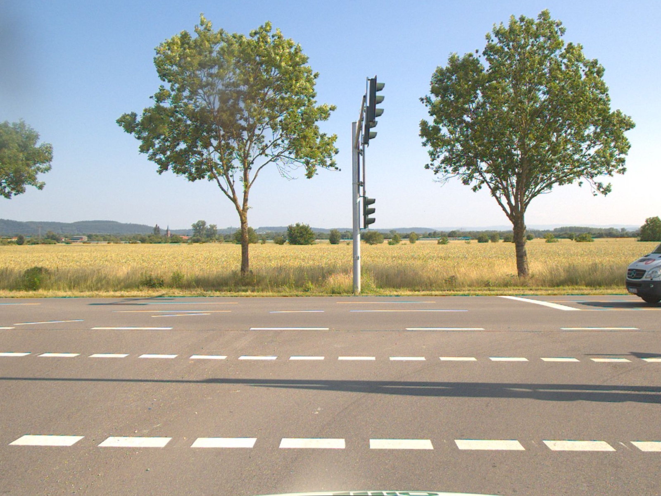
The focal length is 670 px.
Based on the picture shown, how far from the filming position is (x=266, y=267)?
3964 centimetres

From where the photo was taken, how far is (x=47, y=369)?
827 cm

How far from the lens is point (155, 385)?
7467 mm

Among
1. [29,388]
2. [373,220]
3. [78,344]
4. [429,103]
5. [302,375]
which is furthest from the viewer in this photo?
[429,103]

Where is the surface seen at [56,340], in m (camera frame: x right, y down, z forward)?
(-4.44, 1.43, 10.97)

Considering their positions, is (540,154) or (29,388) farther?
(540,154)

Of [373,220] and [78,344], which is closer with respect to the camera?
[78,344]

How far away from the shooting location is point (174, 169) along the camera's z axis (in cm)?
3526

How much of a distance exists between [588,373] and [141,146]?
27268mm

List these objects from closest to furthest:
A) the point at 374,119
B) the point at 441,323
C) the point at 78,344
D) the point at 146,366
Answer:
1. the point at 146,366
2. the point at 78,344
3. the point at 441,323
4. the point at 374,119

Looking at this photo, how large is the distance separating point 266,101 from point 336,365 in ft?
97.3

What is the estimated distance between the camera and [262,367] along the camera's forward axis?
8529mm

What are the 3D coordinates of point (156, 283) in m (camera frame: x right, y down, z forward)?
(-8.49, 1.65, 32.90)

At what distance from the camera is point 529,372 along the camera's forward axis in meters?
8.14

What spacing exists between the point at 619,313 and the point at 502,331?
4.99 metres

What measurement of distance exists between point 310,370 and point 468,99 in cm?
2449

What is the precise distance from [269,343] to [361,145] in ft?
41.0

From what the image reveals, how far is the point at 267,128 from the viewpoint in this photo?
33.3 meters

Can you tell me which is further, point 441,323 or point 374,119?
point 374,119

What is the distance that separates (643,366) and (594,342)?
216 centimetres

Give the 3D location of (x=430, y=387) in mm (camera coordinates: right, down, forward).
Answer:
(1088, 1444, 7209)

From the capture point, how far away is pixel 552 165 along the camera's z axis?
103 feet

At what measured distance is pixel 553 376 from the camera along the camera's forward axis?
7.80 m
